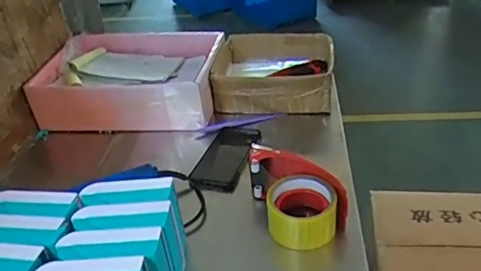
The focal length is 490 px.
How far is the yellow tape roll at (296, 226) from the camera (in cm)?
66.0
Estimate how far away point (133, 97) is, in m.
0.964
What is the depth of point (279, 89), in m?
0.953
